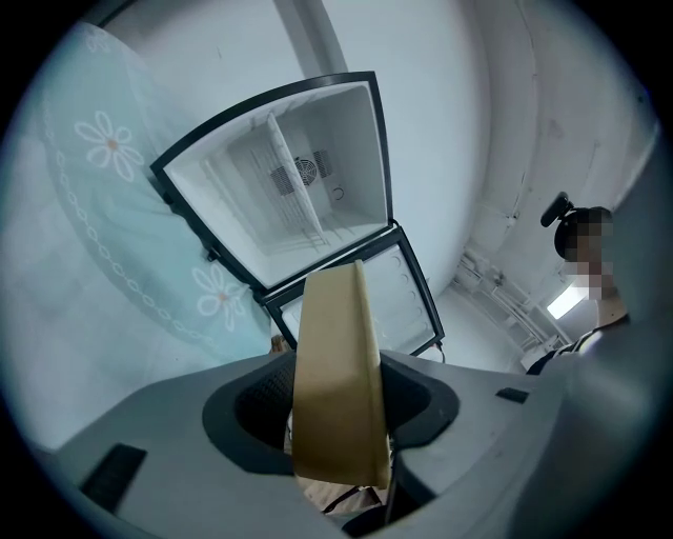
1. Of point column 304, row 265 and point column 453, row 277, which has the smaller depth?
Point column 304, row 265
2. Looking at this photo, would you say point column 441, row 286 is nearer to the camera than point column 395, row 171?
No
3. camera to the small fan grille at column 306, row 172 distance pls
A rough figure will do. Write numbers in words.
Eighteen inches
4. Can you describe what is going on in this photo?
A wide, round camera view looks past a grey gripper with a tan block-shaped object in front of it. Beyond it is an open, white-lined box with a dark rim, like a small fridge, next to a light blue cloth with white flowers. A person with a blurred face is at the right, in a room with white walls.
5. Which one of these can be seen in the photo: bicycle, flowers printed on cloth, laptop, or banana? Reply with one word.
Flowers
